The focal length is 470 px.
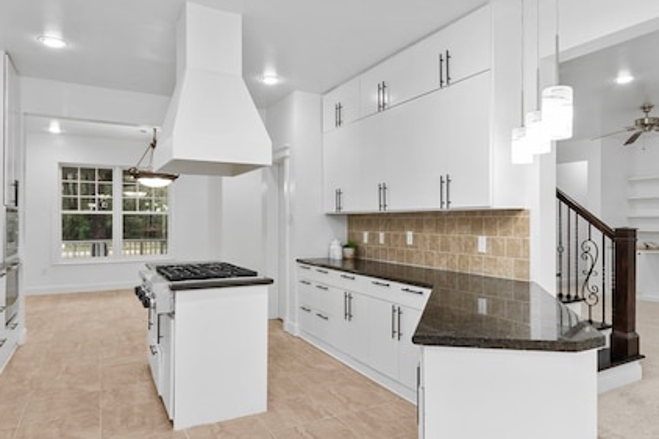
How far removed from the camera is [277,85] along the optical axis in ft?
16.8

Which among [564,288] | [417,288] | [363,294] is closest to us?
[417,288]

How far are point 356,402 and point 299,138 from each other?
9.86ft

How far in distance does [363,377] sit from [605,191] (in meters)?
6.05

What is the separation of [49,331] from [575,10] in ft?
20.1

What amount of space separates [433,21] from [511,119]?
94 centimetres

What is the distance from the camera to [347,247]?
17.1ft

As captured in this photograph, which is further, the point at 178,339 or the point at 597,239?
the point at 597,239

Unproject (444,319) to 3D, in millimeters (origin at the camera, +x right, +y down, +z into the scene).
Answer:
(467, 402, 1840)

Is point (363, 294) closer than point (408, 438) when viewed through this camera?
No

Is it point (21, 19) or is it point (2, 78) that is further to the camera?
point (2, 78)

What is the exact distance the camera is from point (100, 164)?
9054mm

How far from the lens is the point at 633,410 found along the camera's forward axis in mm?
2954

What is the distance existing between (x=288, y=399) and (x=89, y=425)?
125cm

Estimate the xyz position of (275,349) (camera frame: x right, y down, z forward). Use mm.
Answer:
(-515, 1301, 4769)

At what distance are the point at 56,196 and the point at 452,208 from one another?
785cm

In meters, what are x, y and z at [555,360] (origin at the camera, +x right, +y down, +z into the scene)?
(0.75, 0.47, 1.48)

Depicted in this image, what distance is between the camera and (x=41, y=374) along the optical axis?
164 inches

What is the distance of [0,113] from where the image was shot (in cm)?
439

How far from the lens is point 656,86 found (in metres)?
4.74

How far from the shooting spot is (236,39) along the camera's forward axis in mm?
3476

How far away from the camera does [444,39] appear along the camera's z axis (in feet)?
11.2

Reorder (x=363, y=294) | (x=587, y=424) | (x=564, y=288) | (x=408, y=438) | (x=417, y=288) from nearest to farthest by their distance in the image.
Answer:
(x=587, y=424)
(x=408, y=438)
(x=417, y=288)
(x=363, y=294)
(x=564, y=288)
